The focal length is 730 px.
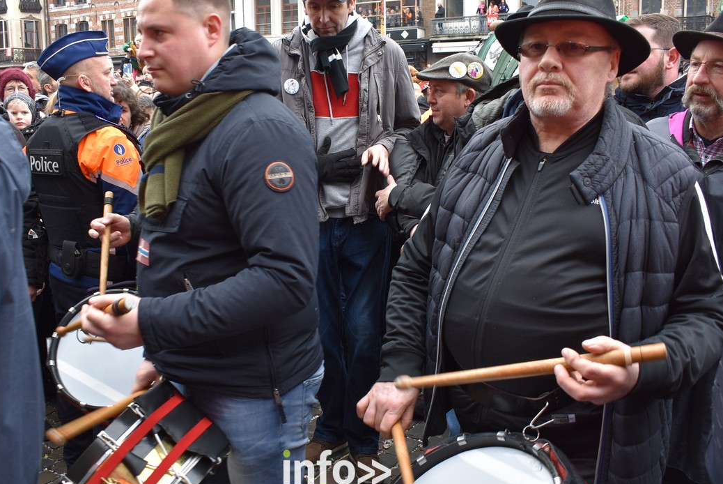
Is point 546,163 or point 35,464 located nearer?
point 35,464

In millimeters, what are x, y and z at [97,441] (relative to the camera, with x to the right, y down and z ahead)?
(-771, 580, 2111)

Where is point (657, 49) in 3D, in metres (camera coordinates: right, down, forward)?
(1.95, -1.26, 4.94)

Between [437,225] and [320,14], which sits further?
[320,14]

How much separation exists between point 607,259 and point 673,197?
0.93 feet

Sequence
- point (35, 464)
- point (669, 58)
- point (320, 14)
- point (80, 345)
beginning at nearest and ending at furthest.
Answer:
point (35, 464), point (80, 345), point (320, 14), point (669, 58)

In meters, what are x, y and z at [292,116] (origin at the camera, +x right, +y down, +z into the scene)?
(-0.22, -0.40, 2.32)

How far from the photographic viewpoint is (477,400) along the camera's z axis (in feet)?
7.74

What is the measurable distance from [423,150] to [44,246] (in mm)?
2302

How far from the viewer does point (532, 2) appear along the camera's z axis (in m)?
35.7

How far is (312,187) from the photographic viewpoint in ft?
7.29

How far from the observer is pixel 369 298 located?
4.07 m

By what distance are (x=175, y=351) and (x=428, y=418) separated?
0.87 meters

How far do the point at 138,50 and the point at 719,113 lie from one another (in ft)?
8.66

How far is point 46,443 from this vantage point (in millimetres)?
4526

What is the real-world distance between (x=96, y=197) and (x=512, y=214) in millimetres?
2300

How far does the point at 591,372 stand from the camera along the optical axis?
1.80m

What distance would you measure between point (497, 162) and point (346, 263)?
1.77m

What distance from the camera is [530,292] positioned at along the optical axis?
2.20 m

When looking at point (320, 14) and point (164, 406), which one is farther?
point (320, 14)

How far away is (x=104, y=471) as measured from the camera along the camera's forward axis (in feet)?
6.75

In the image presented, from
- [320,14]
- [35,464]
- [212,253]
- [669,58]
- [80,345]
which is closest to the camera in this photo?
[35,464]

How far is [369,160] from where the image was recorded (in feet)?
13.1
